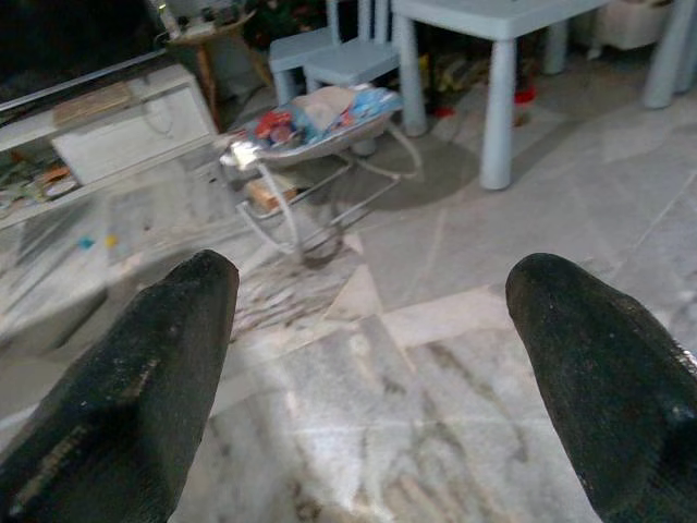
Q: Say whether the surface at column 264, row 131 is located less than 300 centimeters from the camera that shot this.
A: Yes.
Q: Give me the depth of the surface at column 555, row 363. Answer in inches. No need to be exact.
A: Close to 3 inches.
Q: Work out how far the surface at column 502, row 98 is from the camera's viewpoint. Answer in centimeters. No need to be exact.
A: It's about 111 centimeters away.
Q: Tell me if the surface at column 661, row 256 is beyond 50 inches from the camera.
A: No.
